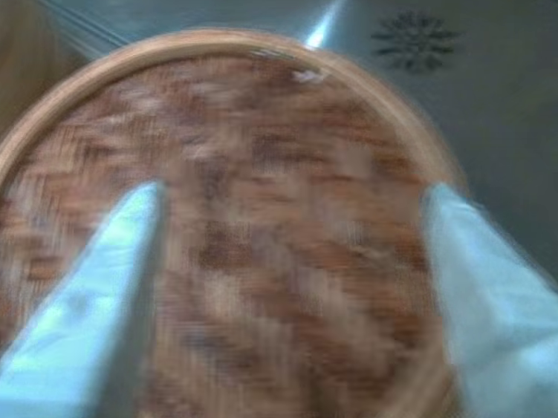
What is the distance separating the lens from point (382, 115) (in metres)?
0.271

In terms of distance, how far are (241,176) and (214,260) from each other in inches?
1.97

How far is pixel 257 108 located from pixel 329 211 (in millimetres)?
77

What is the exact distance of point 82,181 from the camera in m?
0.272

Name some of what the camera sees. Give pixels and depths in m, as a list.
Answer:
- woven lid (222,233): 0.256 m

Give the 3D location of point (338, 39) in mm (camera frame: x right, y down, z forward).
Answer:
(63, -188, 530)

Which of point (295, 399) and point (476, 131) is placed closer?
point (295, 399)

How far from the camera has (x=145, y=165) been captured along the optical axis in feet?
0.894

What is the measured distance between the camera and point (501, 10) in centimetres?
53.7

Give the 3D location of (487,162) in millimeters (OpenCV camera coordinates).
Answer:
(202, -46, 478)

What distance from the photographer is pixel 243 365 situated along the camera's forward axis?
238 mm

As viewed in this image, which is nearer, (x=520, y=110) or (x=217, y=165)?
(x=217, y=165)

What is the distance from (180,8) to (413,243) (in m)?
0.438

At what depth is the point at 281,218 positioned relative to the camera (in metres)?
0.257

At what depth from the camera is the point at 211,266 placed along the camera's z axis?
251 mm

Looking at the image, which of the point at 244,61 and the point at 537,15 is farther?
the point at 537,15

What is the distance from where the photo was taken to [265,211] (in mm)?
259

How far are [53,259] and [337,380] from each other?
0.544 ft
